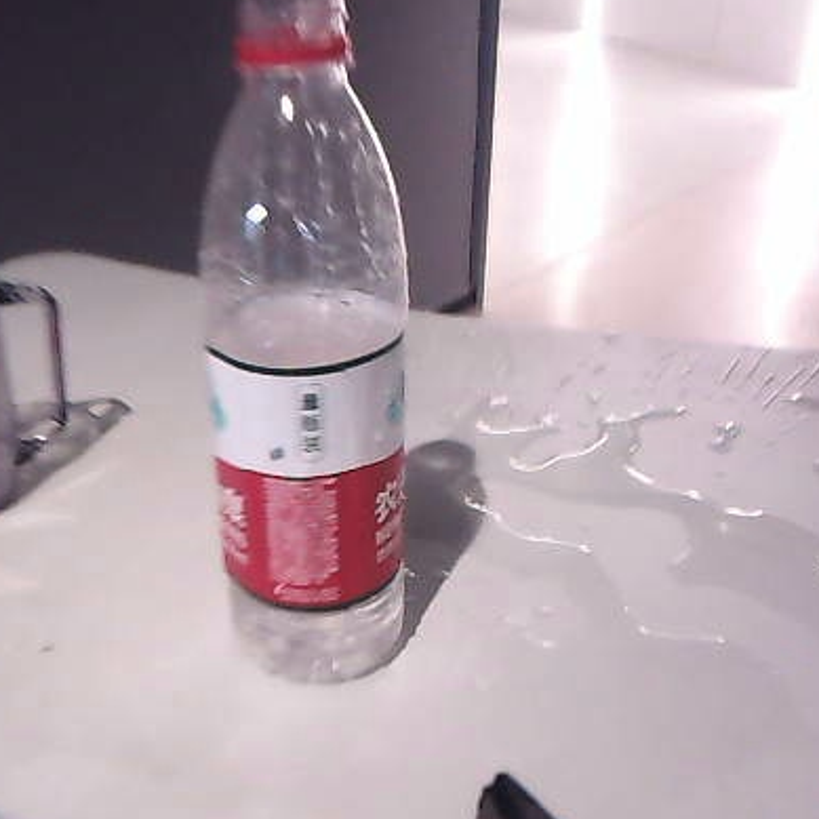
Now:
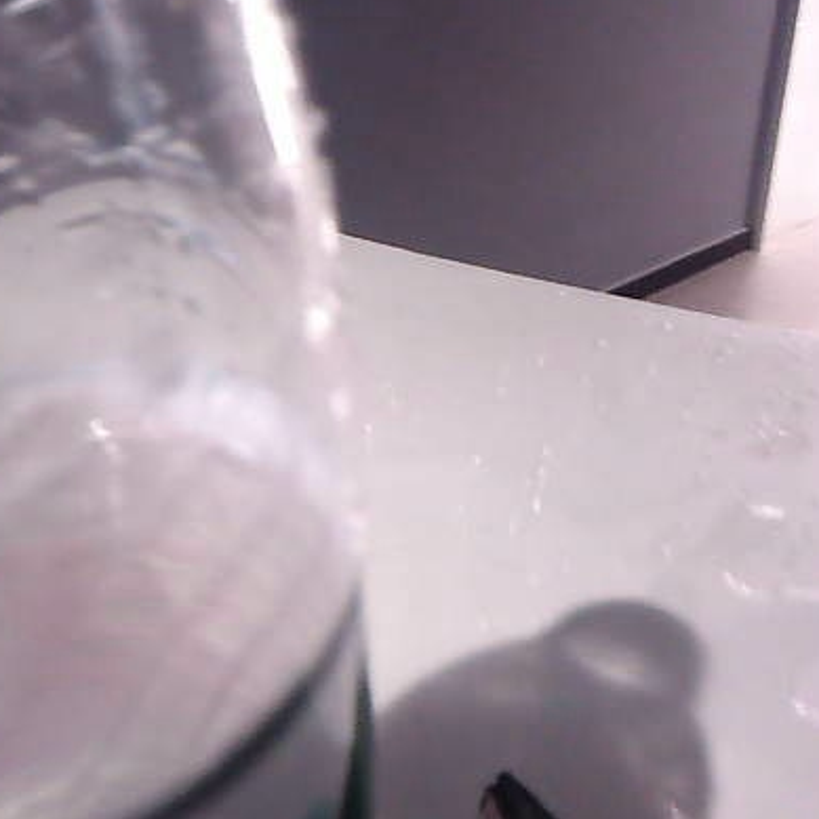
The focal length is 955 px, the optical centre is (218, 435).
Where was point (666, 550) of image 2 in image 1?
[453, 418]
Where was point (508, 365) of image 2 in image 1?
hidden
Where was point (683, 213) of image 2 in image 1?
[421, 278]
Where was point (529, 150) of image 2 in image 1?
hidden
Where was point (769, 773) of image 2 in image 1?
[508, 489]
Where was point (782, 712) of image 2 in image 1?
[511, 469]
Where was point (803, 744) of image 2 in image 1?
[521, 478]
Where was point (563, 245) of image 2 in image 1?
hidden
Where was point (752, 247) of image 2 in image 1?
[477, 302]
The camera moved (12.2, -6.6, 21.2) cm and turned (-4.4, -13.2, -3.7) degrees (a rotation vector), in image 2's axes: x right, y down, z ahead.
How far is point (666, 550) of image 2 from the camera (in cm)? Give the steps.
In image 1: (453, 418)
Lens distortion: small
Without the rotation = (453, 418) rotated by (4.4, 13.2, 3.7) degrees = (710, 363)
Parallax in y = 363 − 550 = -187 px
Pixels from centre = 363 − 435 = -72 px
Depth = (focal length × move down − pixels from centre × move ahead) / parallax = (955 × (-6.6) − (-72) × 21.2) / (-187) = (-6303 − (-1526.4)) / (-187) = -4776.6 / (-187) = 25.5 cm
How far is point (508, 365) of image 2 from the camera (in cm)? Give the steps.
In image 1: hidden, so can't triangulate
Estimated depth ≈ 36.1 cm
